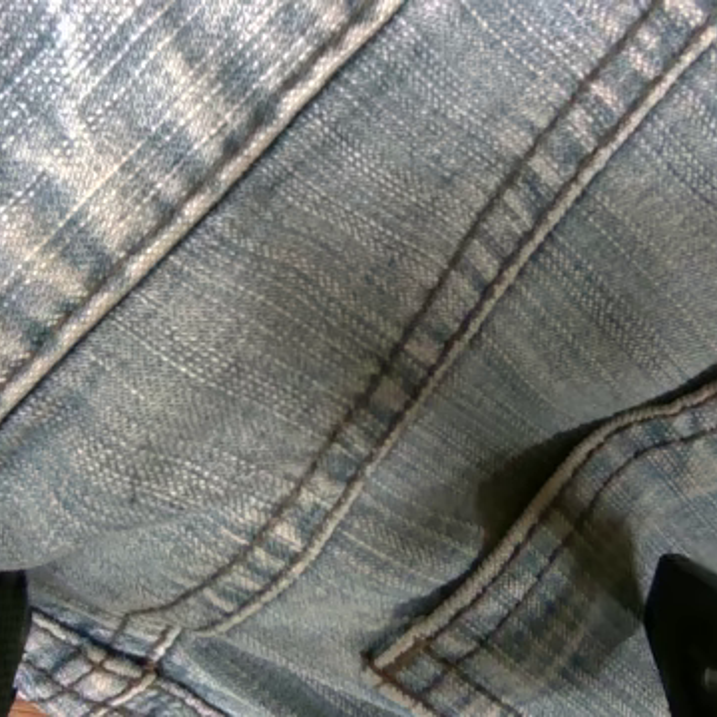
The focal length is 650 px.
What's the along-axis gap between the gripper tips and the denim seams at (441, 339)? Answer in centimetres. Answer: 1.2 centimetres
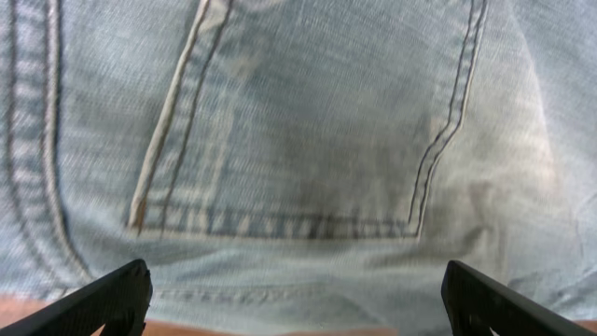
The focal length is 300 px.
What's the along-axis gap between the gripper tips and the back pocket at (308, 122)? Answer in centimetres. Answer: 7.0 centimetres
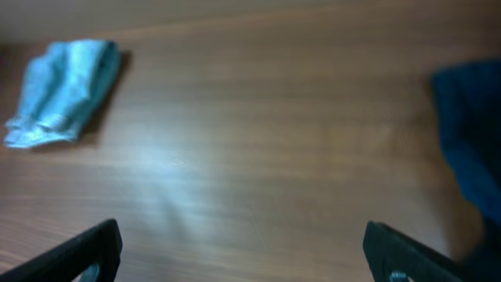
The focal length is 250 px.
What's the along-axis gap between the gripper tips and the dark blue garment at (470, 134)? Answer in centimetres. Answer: 26.1 centimetres
